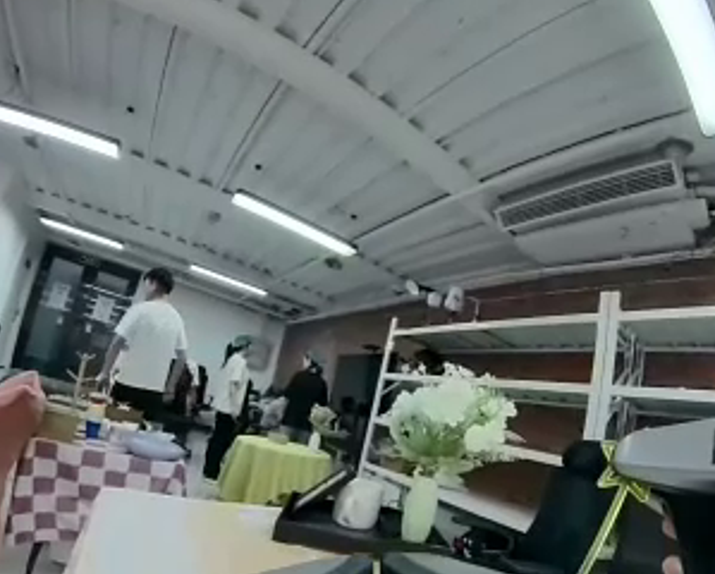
The z-distance from the camera to the point at (273, 120) is 263 cm.
A string stretched from the point at (60, 324) to the point at (680, 211) would measure 654 cm.
Between the point at (60, 324) and the point at (214, 72), the greater distance from the camera belongs to the point at (60, 324).
Straight-line distance, the point at (273, 120) to the point at (283, 321): 338 cm.
Relative to the camera, the point at (414, 192) sits at a depth of 305 cm.
